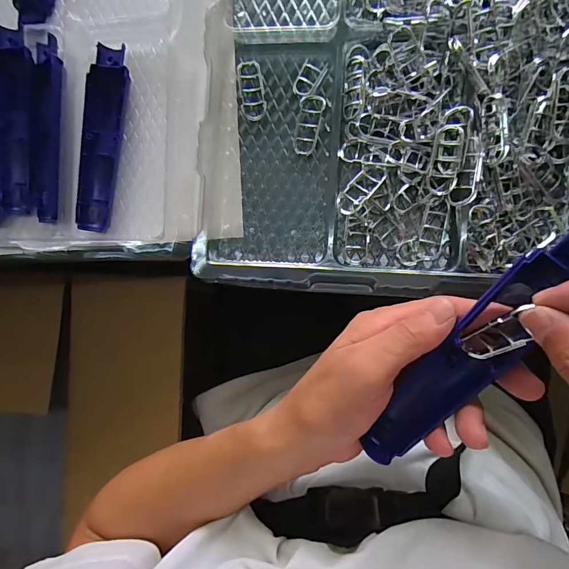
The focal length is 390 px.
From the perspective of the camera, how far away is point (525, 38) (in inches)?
11.42

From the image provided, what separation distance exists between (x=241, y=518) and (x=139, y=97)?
38.3cm

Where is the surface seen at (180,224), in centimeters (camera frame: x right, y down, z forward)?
(-9.3, -5.3, 34.8)

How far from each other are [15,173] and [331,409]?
376 millimetres

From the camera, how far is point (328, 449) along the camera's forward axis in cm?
23.8

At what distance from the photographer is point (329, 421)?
21.8 centimetres

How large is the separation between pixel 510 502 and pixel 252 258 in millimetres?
293

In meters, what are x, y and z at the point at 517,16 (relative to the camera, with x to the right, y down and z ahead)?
(0.171, -0.197, 0.287)

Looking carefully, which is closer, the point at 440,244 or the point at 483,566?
the point at 483,566

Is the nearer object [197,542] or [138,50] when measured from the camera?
[197,542]

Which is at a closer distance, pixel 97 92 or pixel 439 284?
pixel 439 284

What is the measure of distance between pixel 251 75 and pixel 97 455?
0.589m

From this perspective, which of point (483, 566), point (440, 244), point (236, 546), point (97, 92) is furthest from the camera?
point (97, 92)

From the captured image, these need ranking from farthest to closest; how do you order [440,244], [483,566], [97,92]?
[97,92] > [440,244] > [483,566]

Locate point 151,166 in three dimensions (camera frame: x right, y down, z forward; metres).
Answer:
(-0.126, -0.112, 0.371)

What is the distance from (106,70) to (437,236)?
1.101 ft

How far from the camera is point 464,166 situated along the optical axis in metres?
0.310

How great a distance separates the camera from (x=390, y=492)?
0.988 feet

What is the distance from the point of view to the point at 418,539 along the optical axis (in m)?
0.256

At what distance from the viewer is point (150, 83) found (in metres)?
0.372

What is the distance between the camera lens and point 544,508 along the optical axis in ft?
1.111

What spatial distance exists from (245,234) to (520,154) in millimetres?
230

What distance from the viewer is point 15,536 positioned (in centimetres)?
67.2
